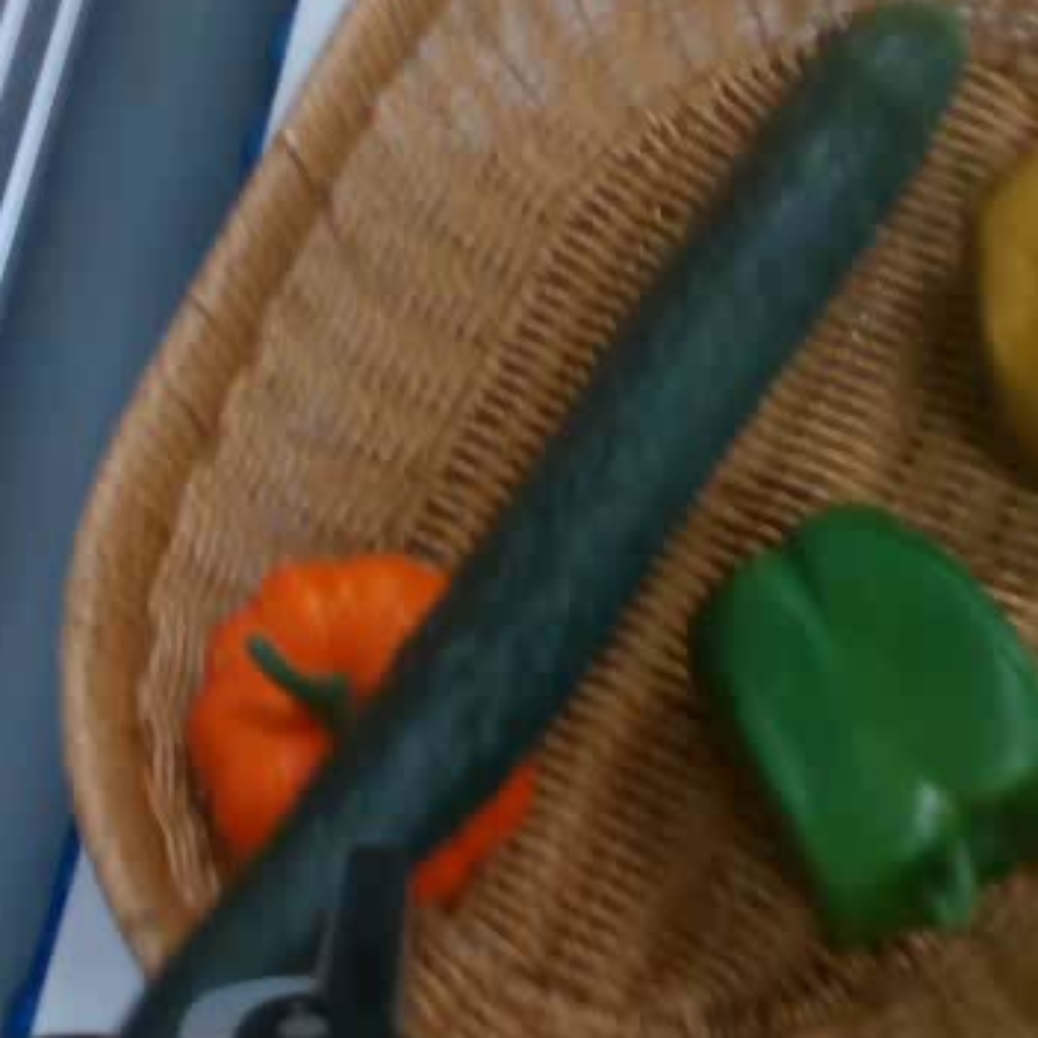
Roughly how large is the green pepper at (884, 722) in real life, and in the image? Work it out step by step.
Real span ~ 7.9 cm
Endpoints: (774, 552), (988, 881)
Span in pixels = sqrt((988 - 774)**2 + (881 - 552)**2) = 392 px
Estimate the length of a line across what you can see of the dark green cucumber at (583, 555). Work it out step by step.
Real span ~ 3.3 cm
Endpoints: (510, 503), (635, 592)
Span in pixels = sqrt((635 - 510)**2 + (592 - 503)**2) = 153 px
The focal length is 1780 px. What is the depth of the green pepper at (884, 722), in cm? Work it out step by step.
Depth = focal length * real span / span in pixels = 1780 * 7.9 / 392 = 35.9 cm
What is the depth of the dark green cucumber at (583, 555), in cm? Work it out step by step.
Depth = focal length * real span / span in pixels = 1780 * 3.3 / 153 = 38.4 cm
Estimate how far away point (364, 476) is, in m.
0.461
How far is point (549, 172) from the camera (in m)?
0.484
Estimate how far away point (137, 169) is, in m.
0.732
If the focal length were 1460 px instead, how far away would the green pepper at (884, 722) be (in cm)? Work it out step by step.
Depth = focal length * real span / span in pixels = 1460 * 7.9 / 392 = 29.4 cm
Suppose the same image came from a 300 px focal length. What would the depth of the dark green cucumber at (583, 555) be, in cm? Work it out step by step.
Depth = focal length * real span / span in pixels = 300 * 3.3 / 153 = 6.5 cm
